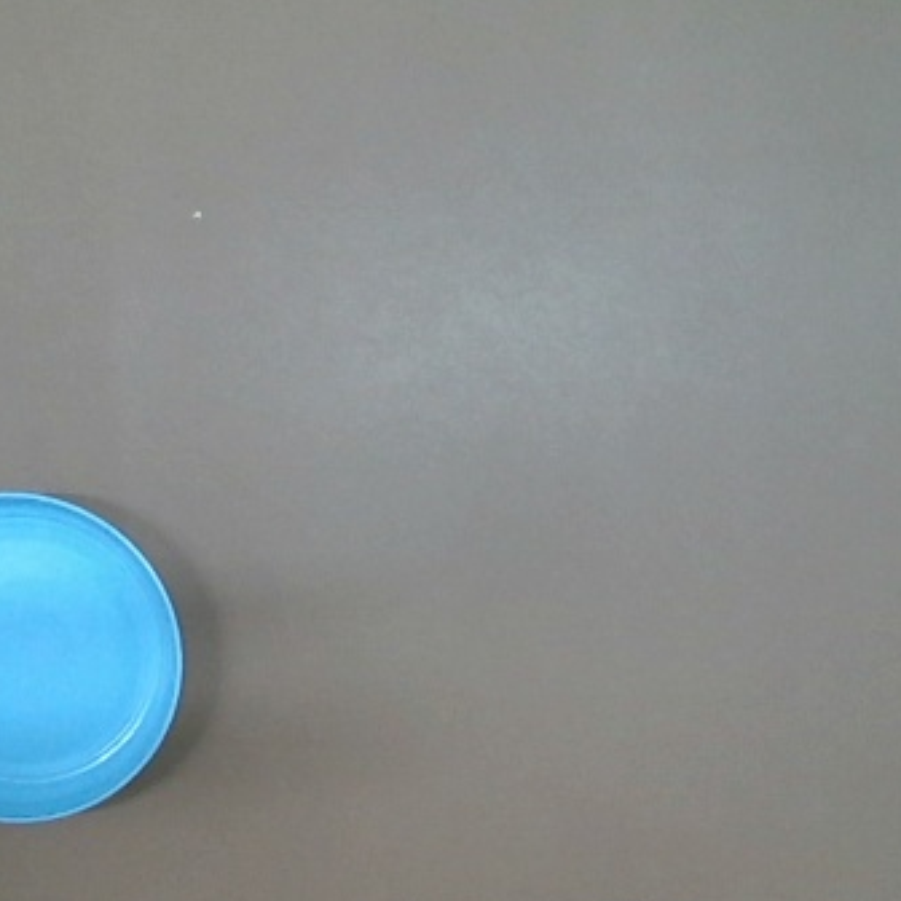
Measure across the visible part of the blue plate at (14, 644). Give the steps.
Actual size: about 19.7 cm
Opposite edges: (13, 494), (13, 821)
Size in pixels = 821 - 494 = 327 px
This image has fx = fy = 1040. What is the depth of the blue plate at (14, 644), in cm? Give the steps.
Distance from the camera = focal length * actual size / size in pixels = 1040 * 19.7 / 327 = 62.7 cm
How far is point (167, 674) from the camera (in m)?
0.618
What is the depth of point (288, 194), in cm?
60.5
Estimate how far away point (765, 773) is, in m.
0.650
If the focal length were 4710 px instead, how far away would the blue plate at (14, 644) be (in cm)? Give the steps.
Distance from the camera = focal length * actual size / size in pixels = 4710 * 19.7 / 327 = 283.8 cm
